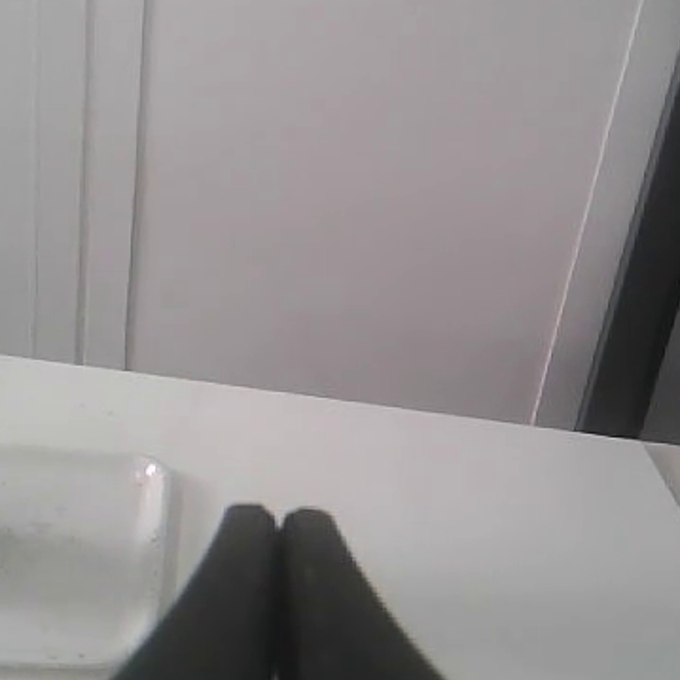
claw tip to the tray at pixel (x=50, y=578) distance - 431 millimetres.
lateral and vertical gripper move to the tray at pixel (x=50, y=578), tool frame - 122 millimetres left, 238 millimetres down.
